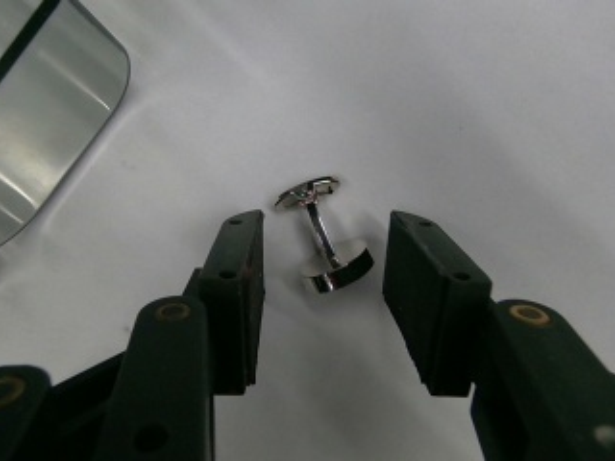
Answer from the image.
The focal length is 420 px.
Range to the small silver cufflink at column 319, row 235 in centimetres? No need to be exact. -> 11 cm
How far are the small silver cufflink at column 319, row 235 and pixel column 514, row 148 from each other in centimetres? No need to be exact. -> 6 cm
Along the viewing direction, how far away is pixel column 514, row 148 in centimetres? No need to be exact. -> 11 cm
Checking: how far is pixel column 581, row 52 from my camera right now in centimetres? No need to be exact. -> 11 cm
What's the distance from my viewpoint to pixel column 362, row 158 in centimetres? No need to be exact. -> 11 cm
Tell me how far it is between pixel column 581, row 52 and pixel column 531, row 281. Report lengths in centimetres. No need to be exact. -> 6 cm
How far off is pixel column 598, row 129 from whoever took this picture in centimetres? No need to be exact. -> 11 cm
